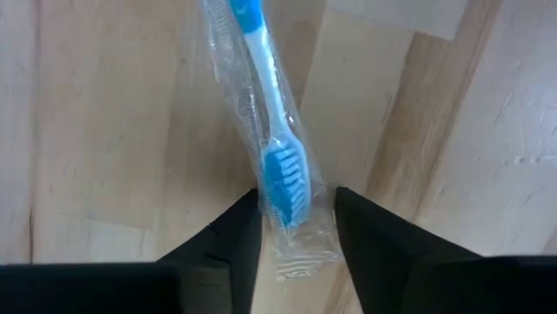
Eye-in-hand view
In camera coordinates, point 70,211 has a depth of 0.110 m.
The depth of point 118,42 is 0.091 m.
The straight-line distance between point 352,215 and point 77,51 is 0.103 m.
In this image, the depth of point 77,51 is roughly 0.092 m.
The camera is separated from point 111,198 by 0.108 m.
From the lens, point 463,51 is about 0.093 m away.
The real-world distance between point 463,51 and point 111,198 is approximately 0.136 m.
